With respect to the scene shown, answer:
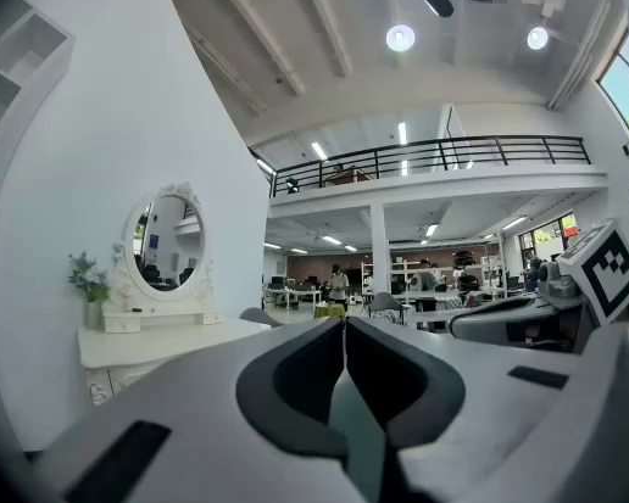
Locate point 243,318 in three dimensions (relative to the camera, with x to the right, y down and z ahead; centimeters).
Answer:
(-58.5, 54.9, 147.7)

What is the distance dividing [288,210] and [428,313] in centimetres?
332.6

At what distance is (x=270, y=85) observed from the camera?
11.635 ft

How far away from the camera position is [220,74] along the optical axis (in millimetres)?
3106

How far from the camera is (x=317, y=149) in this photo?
485.3 cm

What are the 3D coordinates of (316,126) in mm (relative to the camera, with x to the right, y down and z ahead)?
(-36, -2906, 3731)

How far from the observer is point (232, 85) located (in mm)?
3437

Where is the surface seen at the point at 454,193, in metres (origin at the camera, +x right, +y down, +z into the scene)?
(2.226, -0.908, 2.350)

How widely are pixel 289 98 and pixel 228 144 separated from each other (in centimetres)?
403.0

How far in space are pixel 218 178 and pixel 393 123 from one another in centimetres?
455.6

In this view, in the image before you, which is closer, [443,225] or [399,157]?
[399,157]

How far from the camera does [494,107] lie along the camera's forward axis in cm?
213.4

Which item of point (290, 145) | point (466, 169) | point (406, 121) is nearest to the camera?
point (466, 169)

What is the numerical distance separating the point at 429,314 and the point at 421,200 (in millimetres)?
2016

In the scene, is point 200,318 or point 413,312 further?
point 413,312

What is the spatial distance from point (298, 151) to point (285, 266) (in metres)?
3.92

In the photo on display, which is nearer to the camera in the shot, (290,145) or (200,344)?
(200,344)

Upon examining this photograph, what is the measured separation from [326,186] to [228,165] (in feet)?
7.42

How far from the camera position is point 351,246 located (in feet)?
20.17

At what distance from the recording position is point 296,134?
408.6 centimetres

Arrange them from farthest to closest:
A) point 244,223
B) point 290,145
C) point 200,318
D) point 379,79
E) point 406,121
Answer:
point 290,145, point 406,121, point 379,79, point 244,223, point 200,318

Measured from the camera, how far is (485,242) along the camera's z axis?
2633 mm

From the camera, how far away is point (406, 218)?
3.59 metres
